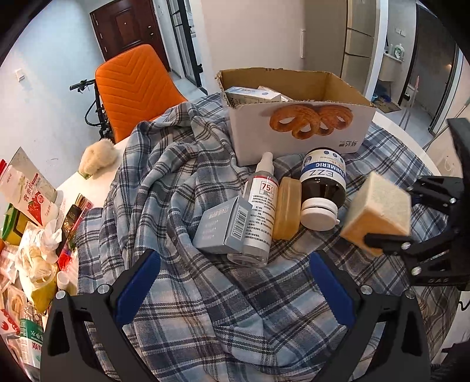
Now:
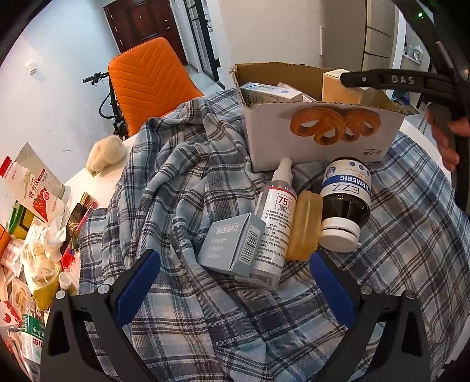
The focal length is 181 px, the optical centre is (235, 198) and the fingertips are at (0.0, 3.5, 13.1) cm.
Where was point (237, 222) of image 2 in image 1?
[227, 205]
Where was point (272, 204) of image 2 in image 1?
[257, 189]
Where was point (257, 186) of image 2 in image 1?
[242, 177]
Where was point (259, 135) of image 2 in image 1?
[242, 132]
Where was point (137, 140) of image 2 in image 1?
[129, 143]
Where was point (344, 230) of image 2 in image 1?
[322, 208]
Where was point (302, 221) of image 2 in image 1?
[284, 203]
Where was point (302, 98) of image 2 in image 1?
[280, 98]
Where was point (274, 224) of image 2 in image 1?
[259, 206]
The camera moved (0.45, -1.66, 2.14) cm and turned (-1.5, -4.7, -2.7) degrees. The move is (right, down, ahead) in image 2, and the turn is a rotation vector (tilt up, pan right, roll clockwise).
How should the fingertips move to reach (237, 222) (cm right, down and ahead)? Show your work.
In image 1: (227, 205)
Lens distortion: small
Without the rotation = (227, 205) rotated by (1.5, 4.7, 2.7) degrees = (242, 200)
Shift in y = 200 - 222 = -22 px
Pixels from centre = 200 - 198 = 2 px
Depth = (focal length * move down - pixels from centre * move ahead) / shift = (181 * (-1.66) - 2 * 2.14) / (-22) = (-300.46 - 4.28) / (-22) = -304.74 / (-22) = 13.9 cm
Right of the camera = (x - centre x) * depth / focal length = (237 - 235) * 13.9 / 181 = 0.2 cm
Down from the camera = (y - centre y) * depth / focal length = (222 - 198) * 13.9 / 181 = 1.8 cm
Offset = (right, down, depth) - fingertips = (0.2, 1.8, 13.9) - (0.0, 3.5, 13.1) = (0.2, -1.7, 0.8) cm
Would closing now pinch that exact spot? maybe
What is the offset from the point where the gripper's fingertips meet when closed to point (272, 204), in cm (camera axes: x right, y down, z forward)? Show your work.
In image 1: (257, 189)
Lens distortion: small
Without the rotation = (257, 189) rotated by (1.5, 4.7, 2.7) degrees = (273, 186)
Shift in y = 186 - 204 = -18 px
Pixels from centre = 186 - 198 = -12 px
Depth = (focal length * move down - pixels from centre * move ahead) / shift = (181 * (-1.66) - (-12) * 2.14) / (-18) = (-300.46 - (-25.68)) / (-18) = -274.78 / (-18) = 15.3 cm
Right of the camera = (x - centre x) * depth / focal length = (272 - 235) * 15.3 / 181 = 3.1 cm
Down from the camera = (y - centre y) * depth / focal length = (204 - 198) * 15.3 / 181 = 0.5 cm
Offset = (right, down, depth) - fingertips = (3.1, 0.5, 15.3) - (0.0, 3.5, 13.1) = (3.1, -3.0, 2.2) cm
Would closing now pinch that exact spot? no
